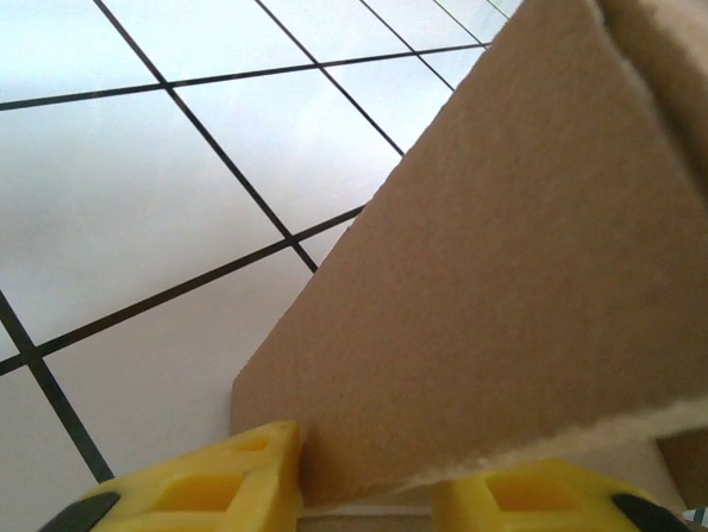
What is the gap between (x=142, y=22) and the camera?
0.796 ft

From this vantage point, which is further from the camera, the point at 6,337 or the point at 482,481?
the point at 6,337

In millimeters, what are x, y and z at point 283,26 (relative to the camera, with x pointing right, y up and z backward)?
(-44, 151, -297)

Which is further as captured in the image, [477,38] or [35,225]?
[477,38]

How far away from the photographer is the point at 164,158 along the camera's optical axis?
19.7cm

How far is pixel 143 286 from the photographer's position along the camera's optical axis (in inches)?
6.36

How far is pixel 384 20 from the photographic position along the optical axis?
362 mm

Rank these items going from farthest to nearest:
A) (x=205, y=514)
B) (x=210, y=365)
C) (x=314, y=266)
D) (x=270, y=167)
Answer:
(x=270, y=167) → (x=314, y=266) → (x=210, y=365) → (x=205, y=514)

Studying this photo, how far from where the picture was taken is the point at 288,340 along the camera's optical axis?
0.117 metres

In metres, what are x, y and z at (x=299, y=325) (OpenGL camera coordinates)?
(-0.013, -0.014, -0.112)

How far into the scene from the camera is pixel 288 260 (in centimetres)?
19.3

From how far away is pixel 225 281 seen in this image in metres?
0.175

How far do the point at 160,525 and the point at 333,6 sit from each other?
359 millimetres

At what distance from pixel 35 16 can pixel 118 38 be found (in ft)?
0.110

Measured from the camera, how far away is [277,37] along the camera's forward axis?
287 millimetres

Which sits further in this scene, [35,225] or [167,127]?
[167,127]

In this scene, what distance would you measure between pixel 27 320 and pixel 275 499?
115 millimetres

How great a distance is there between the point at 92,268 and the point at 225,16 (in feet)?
0.622

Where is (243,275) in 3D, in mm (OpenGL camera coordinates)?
(-42, -4, -180)

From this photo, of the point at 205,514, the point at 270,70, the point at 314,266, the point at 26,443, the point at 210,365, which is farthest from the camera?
the point at 270,70

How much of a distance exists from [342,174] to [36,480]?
0.567 feet

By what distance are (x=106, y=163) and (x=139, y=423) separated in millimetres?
104

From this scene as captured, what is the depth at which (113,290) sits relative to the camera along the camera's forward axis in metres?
0.156
